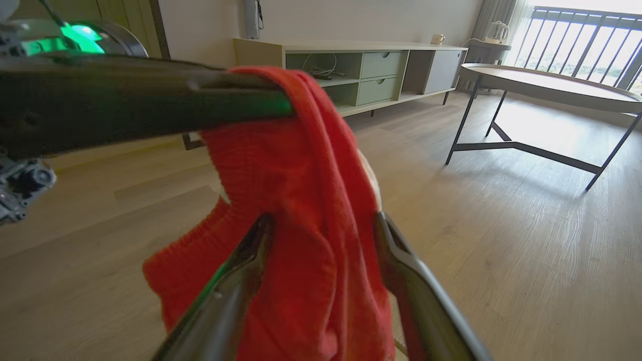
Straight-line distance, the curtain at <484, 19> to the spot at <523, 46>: 0.55 m.
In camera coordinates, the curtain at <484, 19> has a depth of 2.75 m.
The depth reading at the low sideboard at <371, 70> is 1.49 m.
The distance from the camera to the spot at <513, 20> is 2.58 m.
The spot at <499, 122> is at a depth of 1.96 m.
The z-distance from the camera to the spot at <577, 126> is 2.01 m.
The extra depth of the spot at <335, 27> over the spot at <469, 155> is 0.24 m.
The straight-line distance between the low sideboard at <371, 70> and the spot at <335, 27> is 0.46 m.
